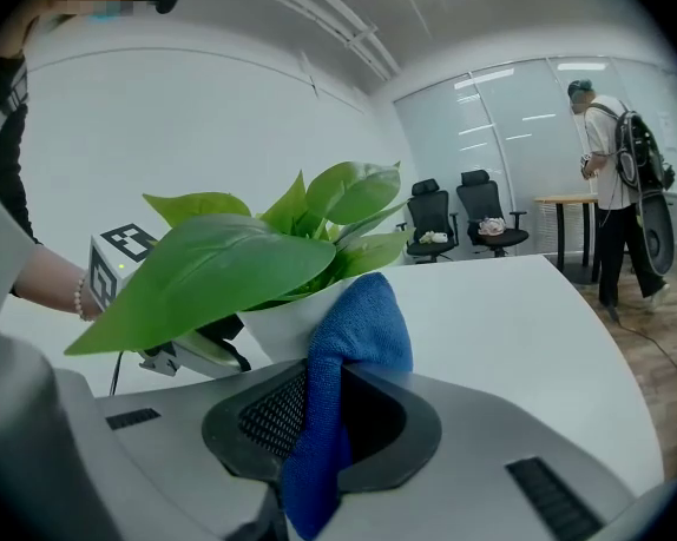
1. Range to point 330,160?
46.0 inches.
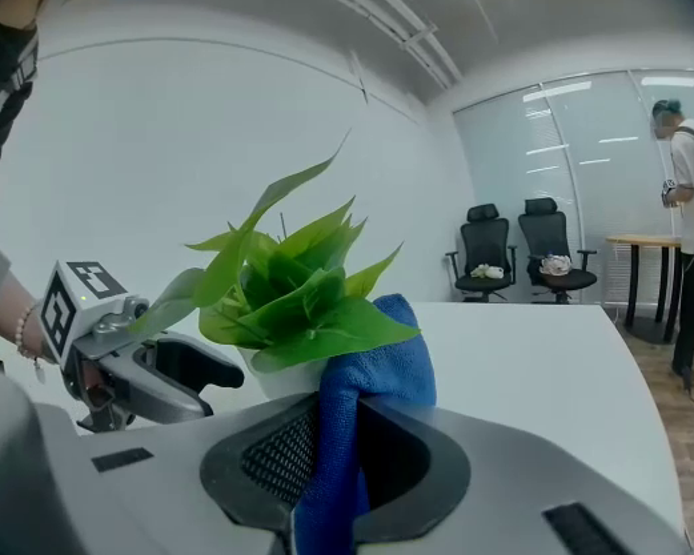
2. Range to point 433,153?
74.8 inches.
